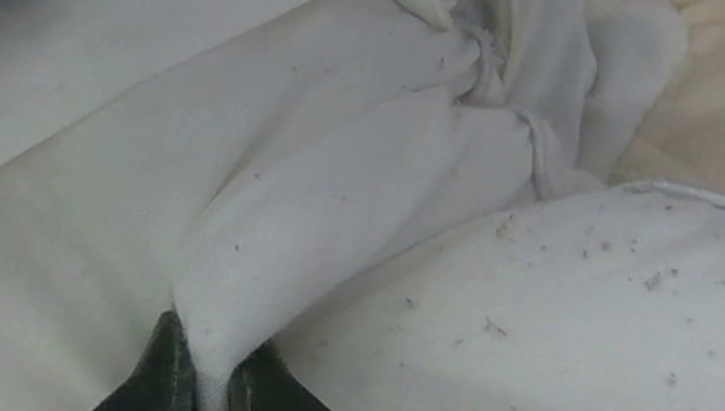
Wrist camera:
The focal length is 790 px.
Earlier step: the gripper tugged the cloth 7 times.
Range to the point at (374, 242)?
Answer: roughly 141 mm
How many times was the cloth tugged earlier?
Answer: The cloth was tugged 7 times.
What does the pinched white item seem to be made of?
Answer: Fabric
What's the distance to the pillowcase located at (347, 177) from the camera position?
Answer: roughly 143 mm
Please estimate how far the spot located at (707, 339) lies from the point at (45, 130).
Answer: roughly 116 mm
What's the range from the camera to the spot located at (707, 339)?
Answer: roughly 136 mm
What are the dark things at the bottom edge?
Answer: Gripper fingers
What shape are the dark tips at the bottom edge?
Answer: They are roughly triangular, narrowing toward the top.
